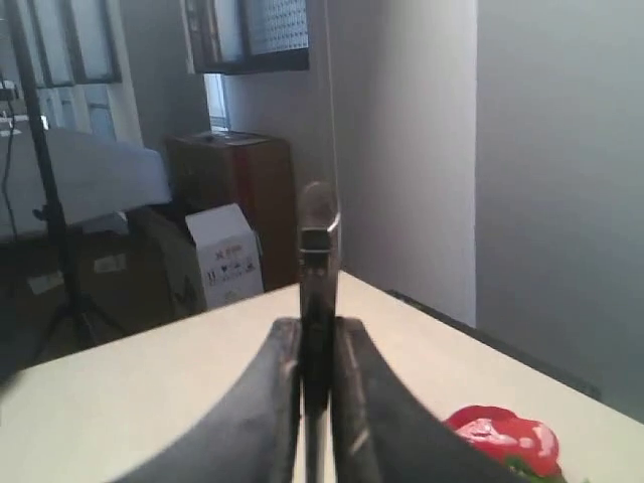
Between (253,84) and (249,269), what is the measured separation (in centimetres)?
81.1

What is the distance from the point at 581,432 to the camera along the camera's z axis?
52.5 centimetres

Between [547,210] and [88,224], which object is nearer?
[547,210]

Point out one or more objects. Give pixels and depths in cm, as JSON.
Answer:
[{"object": "spoon handle", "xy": [316, 227], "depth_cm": 10.0}]

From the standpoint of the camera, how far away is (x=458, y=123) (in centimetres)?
110.6

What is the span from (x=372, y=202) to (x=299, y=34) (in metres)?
0.72

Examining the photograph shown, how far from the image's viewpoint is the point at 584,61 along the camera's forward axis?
767 mm

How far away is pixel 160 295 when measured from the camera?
186.9 cm

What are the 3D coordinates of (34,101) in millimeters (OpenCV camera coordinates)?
(-746, -317, 1306)

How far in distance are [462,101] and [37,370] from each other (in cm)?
93.7

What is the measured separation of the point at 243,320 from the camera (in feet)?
2.68

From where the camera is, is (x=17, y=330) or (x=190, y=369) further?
(x=17, y=330)

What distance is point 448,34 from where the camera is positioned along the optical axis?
3.618 feet

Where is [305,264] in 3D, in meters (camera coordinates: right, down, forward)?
(-0.003, 0.009, 0.103)

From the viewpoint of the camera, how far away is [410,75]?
4.015 feet

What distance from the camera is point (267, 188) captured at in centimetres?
185.1

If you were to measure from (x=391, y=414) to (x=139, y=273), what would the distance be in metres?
1.89

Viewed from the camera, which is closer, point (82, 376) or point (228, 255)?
point (82, 376)
